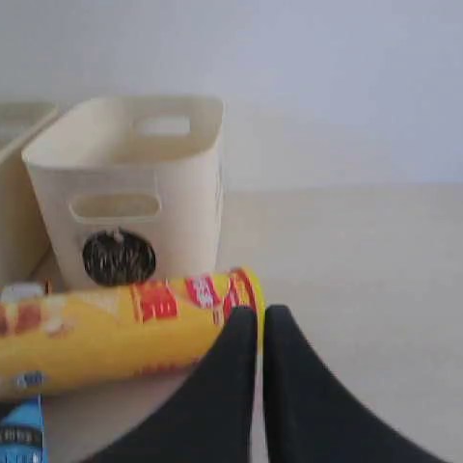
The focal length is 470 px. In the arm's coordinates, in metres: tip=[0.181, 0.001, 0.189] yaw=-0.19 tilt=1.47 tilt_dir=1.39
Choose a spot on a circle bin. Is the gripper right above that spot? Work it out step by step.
Circle bin: pixel (125, 169)
Going straight down, the gripper lands: below the image
Error right in the image ≈ -0.117 m
Error up in the image ≈ 0.282 m
Image right, in the arm's axes = (cos(yaw), sin(yaw)) = (cos(-0.19), sin(-0.19)) = (0.982, -0.189)
Image up, in the arm's axes = (-sin(yaw), cos(yaw)) = (0.189, 0.982)
Move = error right * image right + error up * image up = -0.117 * (0.982, -0.189) + 0.282 * (0.189, 0.982) = (-0.062, 0.299) m
New position = tip + move = (0.181, 0.001) + (-0.062, 0.299) = (0.119, 0.300) m
Distance to move = sqrt((-0.062)^2 + 0.299^2) = 0.305 m
Lined up (within 0.02 m)? 0.305 >= 0.02, so no
